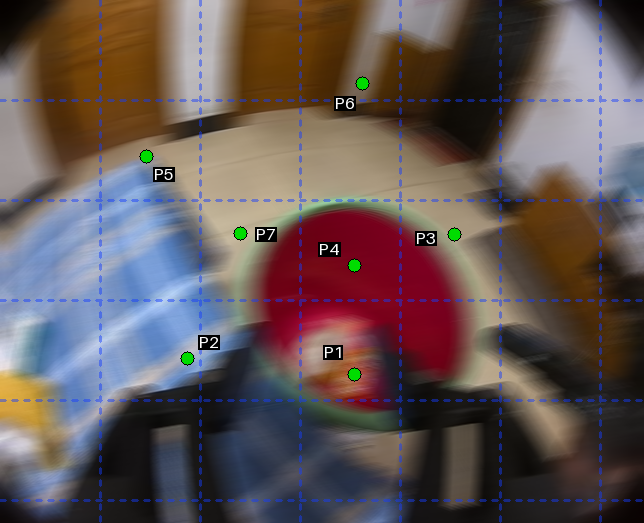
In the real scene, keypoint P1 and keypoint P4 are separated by 18.6 cm, point to point.
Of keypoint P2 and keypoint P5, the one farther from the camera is keypoint P5.
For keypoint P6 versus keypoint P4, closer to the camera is keypoint P4.
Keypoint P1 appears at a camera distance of 38.6 cm.
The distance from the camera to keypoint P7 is 92.9 cm.
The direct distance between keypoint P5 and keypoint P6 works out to 172.1 cm.
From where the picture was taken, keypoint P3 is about 116.3 cm away.
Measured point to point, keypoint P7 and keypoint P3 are 105.0 cm apart.
